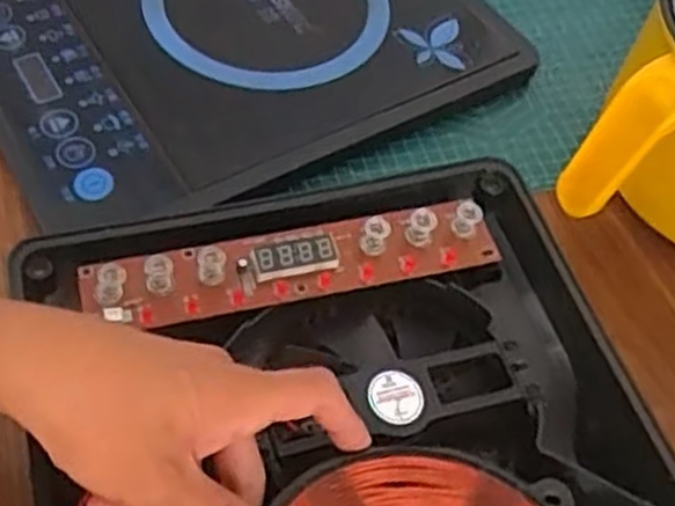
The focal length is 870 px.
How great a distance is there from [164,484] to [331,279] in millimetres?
152

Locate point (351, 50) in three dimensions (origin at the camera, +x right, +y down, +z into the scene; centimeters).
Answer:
(0.8, -13.6, 57.2)

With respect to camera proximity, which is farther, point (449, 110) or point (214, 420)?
point (449, 110)

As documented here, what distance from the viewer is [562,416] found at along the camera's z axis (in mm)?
452

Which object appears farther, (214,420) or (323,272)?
(323,272)

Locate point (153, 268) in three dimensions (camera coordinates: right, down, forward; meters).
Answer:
(-0.090, 0.007, 0.421)

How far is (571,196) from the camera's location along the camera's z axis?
510 millimetres

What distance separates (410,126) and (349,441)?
0.777 feet

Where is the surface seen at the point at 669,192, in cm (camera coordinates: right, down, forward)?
(18.3, -3.6, 50.9)

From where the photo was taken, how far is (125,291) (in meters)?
0.42

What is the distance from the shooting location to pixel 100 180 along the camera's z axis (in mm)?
495

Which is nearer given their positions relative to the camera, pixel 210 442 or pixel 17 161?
pixel 210 442

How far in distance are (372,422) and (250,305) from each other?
0.08 meters

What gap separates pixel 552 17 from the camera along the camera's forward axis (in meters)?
0.66

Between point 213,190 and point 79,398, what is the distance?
8.25 inches

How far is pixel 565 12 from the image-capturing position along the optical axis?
0.66 m

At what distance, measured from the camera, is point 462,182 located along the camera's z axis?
49.3 cm

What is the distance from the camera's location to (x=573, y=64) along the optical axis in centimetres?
63.2

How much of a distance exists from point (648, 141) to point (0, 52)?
39.7cm

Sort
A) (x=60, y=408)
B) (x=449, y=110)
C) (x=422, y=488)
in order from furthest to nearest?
(x=449, y=110), (x=422, y=488), (x=60, y=408)

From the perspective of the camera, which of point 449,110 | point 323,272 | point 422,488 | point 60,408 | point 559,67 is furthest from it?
point 559,67

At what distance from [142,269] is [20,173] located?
136 mm

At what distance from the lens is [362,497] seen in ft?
1.24
